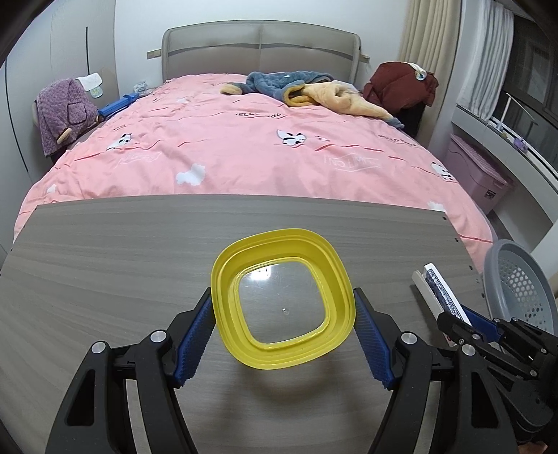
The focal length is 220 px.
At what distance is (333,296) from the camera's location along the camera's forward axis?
118mm

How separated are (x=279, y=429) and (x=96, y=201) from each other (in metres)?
0.364

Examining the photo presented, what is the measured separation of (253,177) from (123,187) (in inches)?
11.67

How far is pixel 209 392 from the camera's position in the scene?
0.405 ft

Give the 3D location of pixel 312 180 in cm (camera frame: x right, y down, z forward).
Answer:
(6.7, -9.5, 44.0)

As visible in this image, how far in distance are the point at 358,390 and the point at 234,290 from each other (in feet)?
0.410

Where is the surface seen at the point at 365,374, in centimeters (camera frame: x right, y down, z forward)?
(6.8, 11.6, 13.9)

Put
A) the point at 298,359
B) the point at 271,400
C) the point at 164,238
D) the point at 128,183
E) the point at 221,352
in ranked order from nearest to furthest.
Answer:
1. the point at 298,359
2. the point at 271,400
3. the point at 221,352
4. the point at 164,238
5. the point at 128,183

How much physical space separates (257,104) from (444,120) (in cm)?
189.9

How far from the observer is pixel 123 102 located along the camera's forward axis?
1.193 m

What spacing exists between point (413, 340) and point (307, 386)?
104mm

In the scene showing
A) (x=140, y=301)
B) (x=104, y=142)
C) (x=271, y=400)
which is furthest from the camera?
(x=104, y=142)

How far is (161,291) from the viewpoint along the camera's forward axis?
177 mm

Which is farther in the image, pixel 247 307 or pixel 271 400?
pixel 247 307

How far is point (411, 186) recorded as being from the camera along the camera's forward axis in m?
0.457

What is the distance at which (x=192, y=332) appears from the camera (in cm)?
7.7

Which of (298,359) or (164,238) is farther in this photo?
(164,238)

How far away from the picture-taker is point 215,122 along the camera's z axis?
2.052 feet

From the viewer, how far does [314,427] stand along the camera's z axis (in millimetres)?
109

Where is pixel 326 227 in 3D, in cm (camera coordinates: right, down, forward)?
(5.3, 0.1, 24.8)

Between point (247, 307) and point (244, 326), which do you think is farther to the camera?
point (247, 307)

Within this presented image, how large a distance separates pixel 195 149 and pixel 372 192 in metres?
0.410

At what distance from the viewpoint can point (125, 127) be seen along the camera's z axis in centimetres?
64.9
